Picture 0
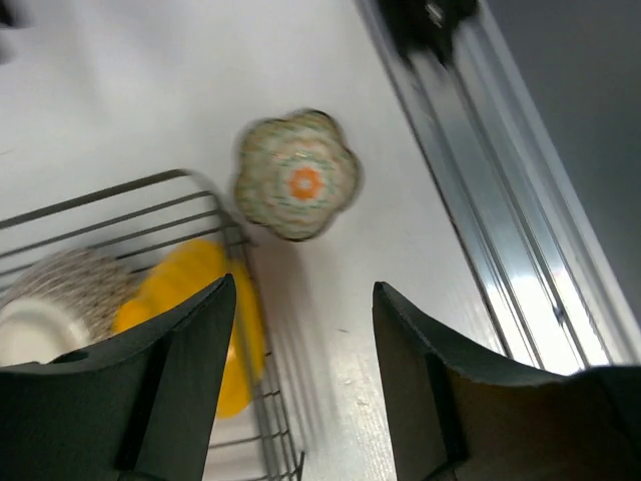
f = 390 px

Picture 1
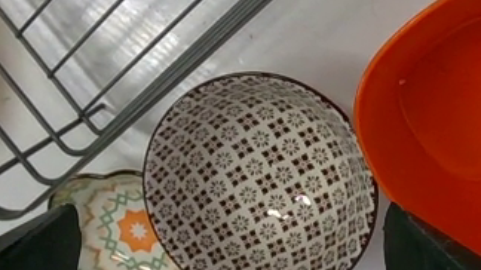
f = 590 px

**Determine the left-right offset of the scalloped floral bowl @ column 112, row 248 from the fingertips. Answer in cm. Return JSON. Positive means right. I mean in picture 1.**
{"right_cm": -8.3}

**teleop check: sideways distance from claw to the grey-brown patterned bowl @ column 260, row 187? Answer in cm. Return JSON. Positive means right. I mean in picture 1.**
{"right_cm": 1.1}

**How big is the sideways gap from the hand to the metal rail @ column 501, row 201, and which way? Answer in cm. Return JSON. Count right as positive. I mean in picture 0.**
{"right_cm": 14.6}

